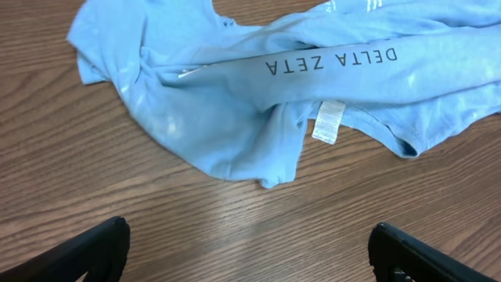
The gap from the gripper tips to the small white label at pixel [327, 122] is around 20 cm.
For alignment with the blue fabric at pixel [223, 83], the direction of travel is left.
Measured along the approach axis, the fingertips are short of the blue fabric by 17 cm.
